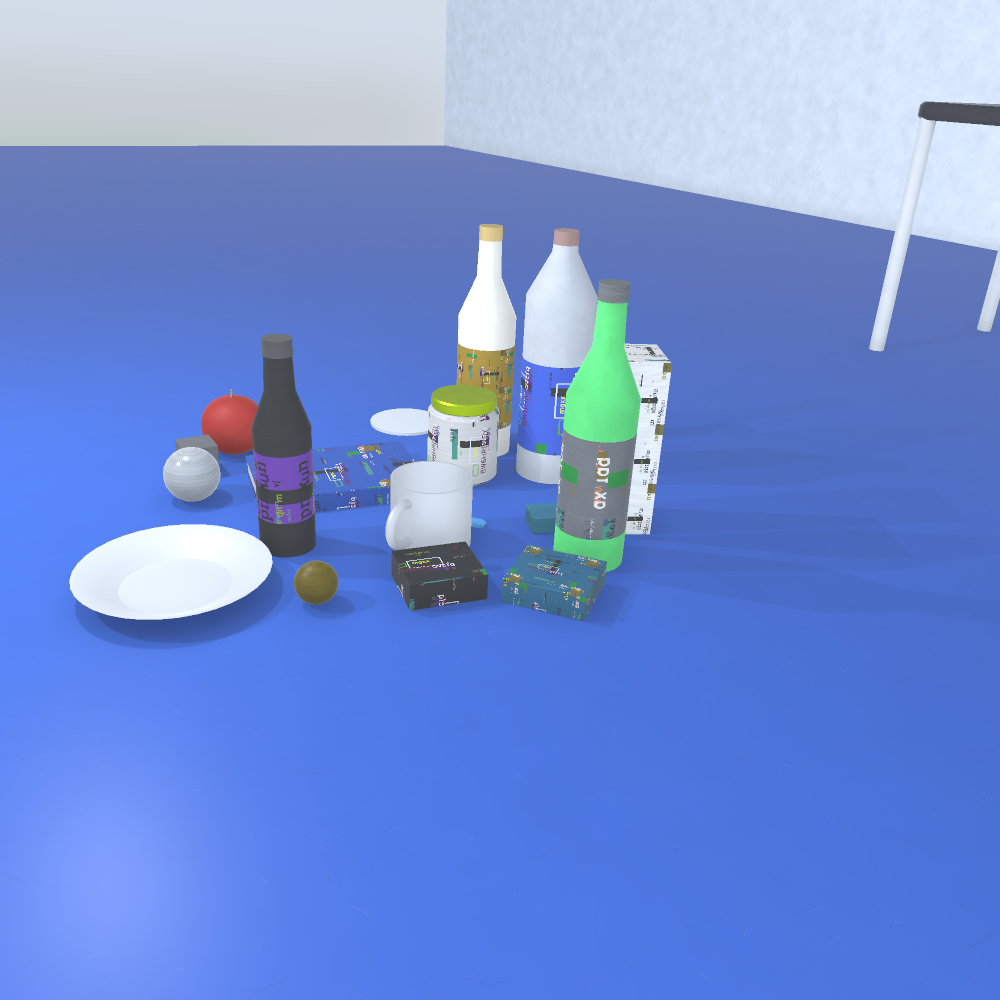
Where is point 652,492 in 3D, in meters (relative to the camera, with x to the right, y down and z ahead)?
(0.173, -0.009, 1.053)

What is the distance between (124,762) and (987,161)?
3.296m

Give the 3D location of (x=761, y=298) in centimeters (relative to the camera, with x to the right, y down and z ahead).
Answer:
(63.5, -48.9, 225.0)

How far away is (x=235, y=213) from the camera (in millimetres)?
3035

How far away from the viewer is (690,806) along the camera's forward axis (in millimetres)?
681

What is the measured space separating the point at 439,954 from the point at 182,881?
175 millimetres

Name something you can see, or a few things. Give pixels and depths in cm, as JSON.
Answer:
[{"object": "box", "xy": [554, 582], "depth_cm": 91.2}, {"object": "mug", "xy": [429, 510], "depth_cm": 97.2}]

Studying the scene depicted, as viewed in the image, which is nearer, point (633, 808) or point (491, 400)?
point (633, 808)

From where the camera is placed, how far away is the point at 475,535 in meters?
1.054

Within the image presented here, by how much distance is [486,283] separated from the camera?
118.1cm

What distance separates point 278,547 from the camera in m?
0.982

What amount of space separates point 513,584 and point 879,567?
0.425 meters

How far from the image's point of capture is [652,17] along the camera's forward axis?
4.163 metres

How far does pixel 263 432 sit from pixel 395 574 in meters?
0.195

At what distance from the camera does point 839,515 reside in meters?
1.149

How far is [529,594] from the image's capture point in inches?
35.86

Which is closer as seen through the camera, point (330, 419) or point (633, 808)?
point (633, 808)

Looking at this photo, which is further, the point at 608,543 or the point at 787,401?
the point at 787,401
